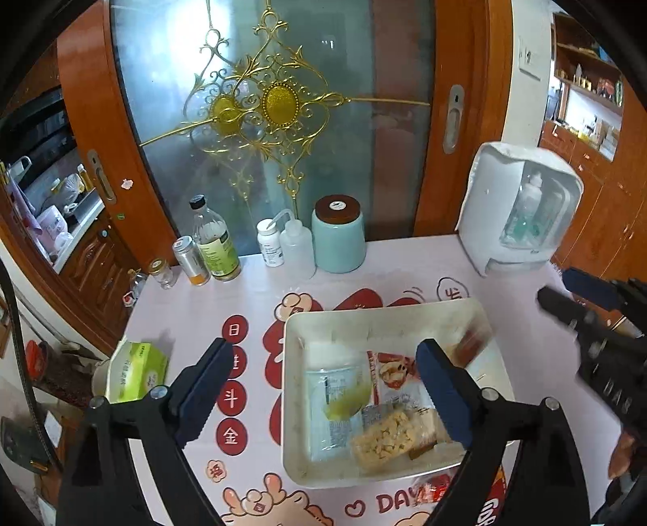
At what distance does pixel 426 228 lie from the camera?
0.603 metres

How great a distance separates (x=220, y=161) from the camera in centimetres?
44.1

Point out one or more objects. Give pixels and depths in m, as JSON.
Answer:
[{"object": "green tissue pack", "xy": [137, 372], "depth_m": 0.309}, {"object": "teal jar", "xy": [338, 234], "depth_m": 0.447}, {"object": "green snack packet", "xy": [348, 404], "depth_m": 0.312}, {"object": "white cabinet", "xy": [521, 214], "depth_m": 0.370}, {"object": "white tray", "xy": [291, 364], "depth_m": 0.338}, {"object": "can", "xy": [191, 261], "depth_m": 0.473}]

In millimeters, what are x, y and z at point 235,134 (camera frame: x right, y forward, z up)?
(-165, 403, 267)

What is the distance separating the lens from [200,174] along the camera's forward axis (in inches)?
17.79

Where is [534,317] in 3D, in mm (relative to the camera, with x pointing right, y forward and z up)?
(477, 400, -97)

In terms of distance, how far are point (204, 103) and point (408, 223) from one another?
54.2 centimetres

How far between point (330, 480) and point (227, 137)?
586 millimetres

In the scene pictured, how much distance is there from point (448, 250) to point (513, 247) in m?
0.177

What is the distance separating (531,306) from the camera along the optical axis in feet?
1.376

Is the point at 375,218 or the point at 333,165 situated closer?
the point at 333,165

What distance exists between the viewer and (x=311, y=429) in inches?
11.86

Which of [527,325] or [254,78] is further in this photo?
[527,325]

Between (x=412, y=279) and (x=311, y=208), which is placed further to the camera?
(x=311, y=208)

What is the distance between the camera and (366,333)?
39.8 cm

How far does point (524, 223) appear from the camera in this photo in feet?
1.262

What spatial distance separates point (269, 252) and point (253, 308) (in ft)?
0.393

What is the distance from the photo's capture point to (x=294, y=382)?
0.335m
